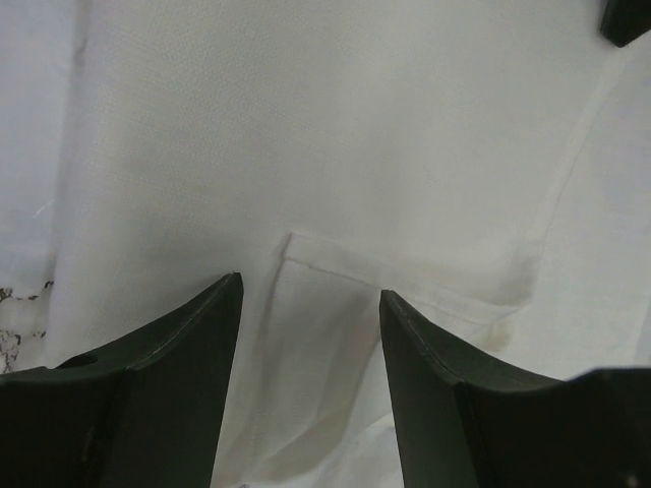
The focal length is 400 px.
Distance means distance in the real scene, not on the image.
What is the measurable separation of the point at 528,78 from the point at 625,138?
68 mm

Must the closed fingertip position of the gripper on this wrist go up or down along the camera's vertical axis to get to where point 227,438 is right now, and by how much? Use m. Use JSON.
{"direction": "down", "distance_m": 0.063}

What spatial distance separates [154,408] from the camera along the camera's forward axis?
0.242 feet

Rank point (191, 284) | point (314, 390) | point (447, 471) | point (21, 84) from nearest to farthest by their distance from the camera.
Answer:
point (447, 471) < point (21, 84) < point (191, 284) < point (314, 390)

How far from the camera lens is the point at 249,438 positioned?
17.5cm

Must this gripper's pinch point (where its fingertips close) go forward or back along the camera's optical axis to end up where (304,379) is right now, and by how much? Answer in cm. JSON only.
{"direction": "forward", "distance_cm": 2.7}

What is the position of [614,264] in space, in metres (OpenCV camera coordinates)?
(0.157, 0.009, 0.216)

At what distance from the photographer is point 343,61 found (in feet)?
0.474

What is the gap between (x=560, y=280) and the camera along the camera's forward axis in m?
0.206

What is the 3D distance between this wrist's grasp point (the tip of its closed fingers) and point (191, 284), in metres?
0.045

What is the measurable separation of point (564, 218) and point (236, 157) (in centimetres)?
16.0

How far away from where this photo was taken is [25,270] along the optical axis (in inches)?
5.19

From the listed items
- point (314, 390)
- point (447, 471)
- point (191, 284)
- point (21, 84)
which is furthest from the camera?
point (314, 390)

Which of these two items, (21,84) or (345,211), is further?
(345,211)

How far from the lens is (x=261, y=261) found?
0.156 metres

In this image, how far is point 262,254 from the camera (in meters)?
0.155

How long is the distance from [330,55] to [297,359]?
12.2cm

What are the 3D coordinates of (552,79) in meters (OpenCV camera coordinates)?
(0.099, -0.074, 0.173)

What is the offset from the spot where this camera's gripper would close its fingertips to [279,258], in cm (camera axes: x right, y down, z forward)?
(-1.3, -1.5, 0.8)

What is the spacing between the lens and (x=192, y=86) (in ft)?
0.434

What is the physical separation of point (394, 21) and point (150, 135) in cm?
9.7

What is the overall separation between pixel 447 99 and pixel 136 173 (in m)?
0.121

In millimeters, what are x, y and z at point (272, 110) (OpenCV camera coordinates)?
(-20, -49, 142)

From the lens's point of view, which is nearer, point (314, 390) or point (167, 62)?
point (167, 62)

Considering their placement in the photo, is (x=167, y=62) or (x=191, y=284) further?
(x=191, y=284)

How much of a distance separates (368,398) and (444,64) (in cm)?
15.0

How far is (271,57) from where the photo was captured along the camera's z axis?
137 millimetres
